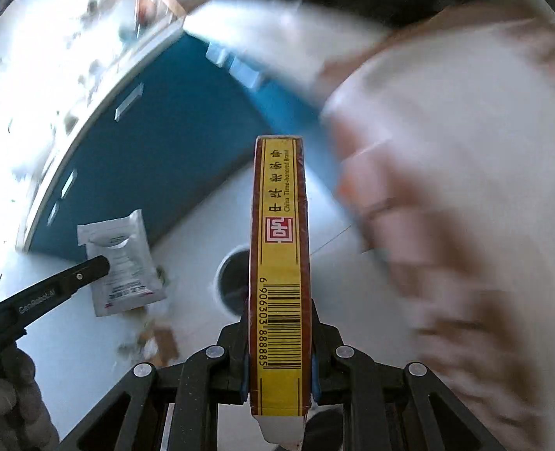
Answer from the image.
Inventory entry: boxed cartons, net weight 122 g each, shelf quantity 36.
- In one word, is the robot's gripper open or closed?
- Closed
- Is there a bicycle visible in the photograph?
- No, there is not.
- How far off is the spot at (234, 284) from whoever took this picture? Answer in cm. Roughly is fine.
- Roughly 79 cm
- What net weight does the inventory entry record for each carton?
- The recorded net weight is 122 g per carton.
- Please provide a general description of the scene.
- A black gripper holds a long, narrow package with a barcode on its brown and yellow side in the foreground. A second robotic gripper at the left holds a silvery, crumpled-looking item. The blurred background shows a pale floor, blue drawer-like fronts with light handles, and a brown and white surface on the right.
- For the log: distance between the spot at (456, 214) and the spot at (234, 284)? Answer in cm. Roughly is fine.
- Roughly 75 cm
